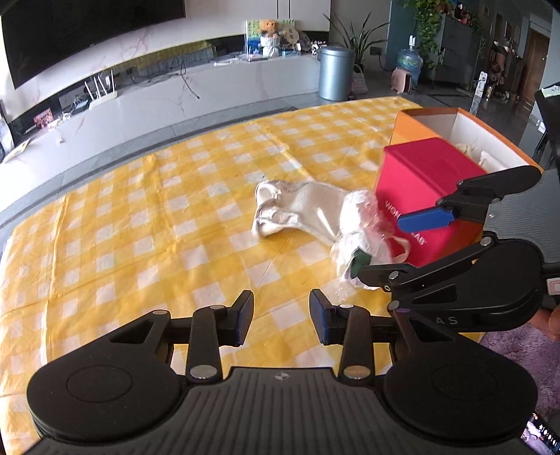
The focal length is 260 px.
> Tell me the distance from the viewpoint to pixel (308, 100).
65.7 in
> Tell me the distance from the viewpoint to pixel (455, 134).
17.1 in
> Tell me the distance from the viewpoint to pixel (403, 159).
9.4 in
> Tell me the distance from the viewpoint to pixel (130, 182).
15.8 in
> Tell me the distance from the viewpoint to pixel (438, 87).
89.9 in
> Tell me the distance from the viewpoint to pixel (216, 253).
11.9 in
